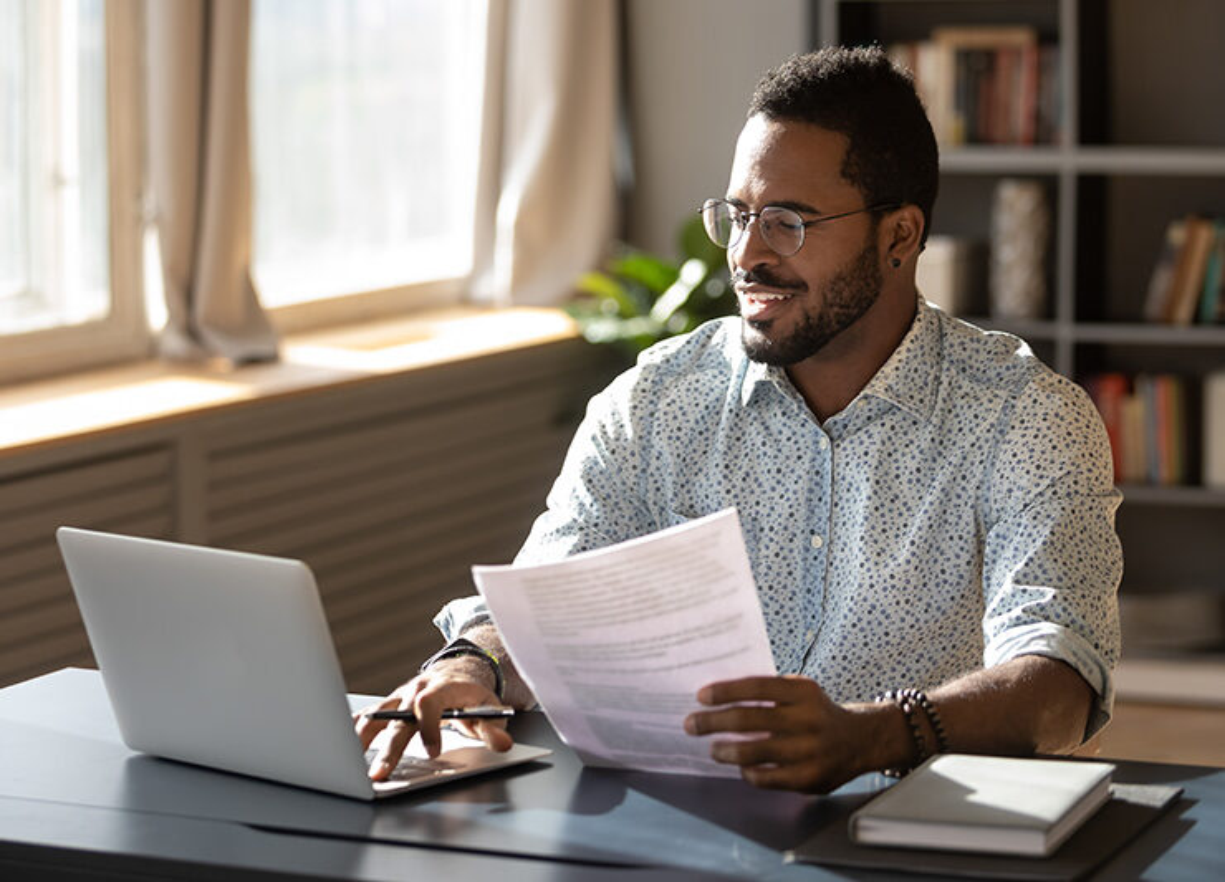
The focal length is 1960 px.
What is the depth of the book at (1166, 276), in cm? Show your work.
Endpoints: (1179, 219), (1153, 322)
Real span ≈ 23.7 cm
Span in pixels = √((1179 - 1153)² + (322 - 219)²) = 106 px
Distance = focal length · real span / span in pixels = 1960 · 23.7 / 106 = 438.2 cm
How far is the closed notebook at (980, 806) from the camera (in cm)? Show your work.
Endpoints: (870, 801), (1093, 814)
Real span ≈ 17.1 cm
Span in pixels = √((1093 - 870)² + (814 - 801)²) = 223 px
Distance = focal length · real span / span in pixels = 1960 · 17.1 / 223 = 150.3 cm
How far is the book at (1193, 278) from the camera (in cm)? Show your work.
Endpoints: (1203, 219), (1176, 326)
Real span ≈ 24.3 cm
Span in pixels = √((1203 - 1176)² + (326 - 219)²) = 110 px
Distance = focal length · real span / span in pixels = 1960 · 24.3 / 110 = 433.0 cm
